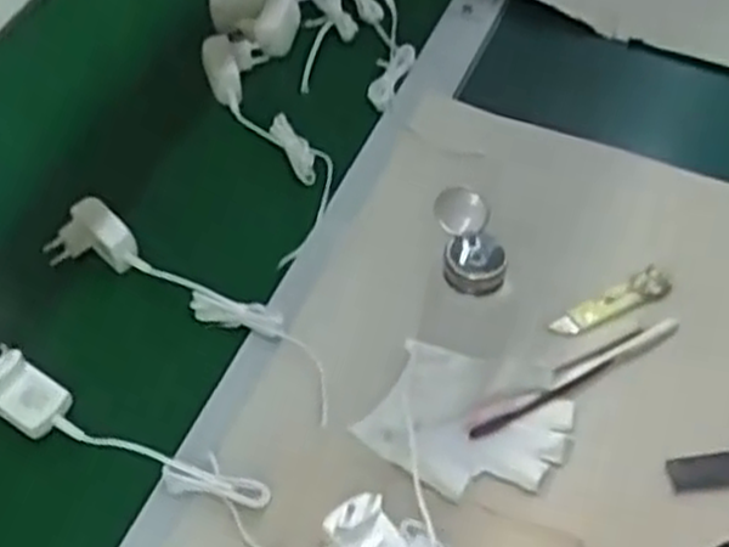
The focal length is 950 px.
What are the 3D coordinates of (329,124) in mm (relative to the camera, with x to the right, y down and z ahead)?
(-32, -136, 869)

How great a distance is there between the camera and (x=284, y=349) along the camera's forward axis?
2.337 ft

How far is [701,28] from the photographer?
109.3 centimetres

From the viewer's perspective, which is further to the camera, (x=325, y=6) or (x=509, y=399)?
(x=325, y=6)

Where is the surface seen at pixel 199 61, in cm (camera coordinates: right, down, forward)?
(-15.7, -20.2, 90.4)

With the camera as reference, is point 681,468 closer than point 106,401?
Yes

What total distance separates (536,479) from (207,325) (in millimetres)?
272

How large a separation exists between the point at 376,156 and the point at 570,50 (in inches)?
10.26

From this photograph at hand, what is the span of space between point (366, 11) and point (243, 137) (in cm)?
19.5

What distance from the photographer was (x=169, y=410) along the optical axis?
0.759 m

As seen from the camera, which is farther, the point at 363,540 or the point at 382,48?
the point at 382,48

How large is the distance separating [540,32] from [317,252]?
0.352 metres

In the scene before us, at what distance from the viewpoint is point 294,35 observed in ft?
3.028

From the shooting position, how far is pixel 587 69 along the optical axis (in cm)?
96.8

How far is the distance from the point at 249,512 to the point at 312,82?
444 millimetres

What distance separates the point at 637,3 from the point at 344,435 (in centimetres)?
63.7

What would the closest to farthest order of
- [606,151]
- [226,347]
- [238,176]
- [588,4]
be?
[226,347] < [606,151] < [238,176] < [588,4]

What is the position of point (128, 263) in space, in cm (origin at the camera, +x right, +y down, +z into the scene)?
(-18.9, -0.8, 75.6)

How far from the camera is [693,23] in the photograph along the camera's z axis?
42.43 inches

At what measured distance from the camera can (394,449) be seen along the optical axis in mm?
665

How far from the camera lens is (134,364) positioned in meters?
0.766

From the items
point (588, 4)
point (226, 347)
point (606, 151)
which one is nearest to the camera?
point (226, 347)

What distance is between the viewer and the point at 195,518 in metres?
0.627
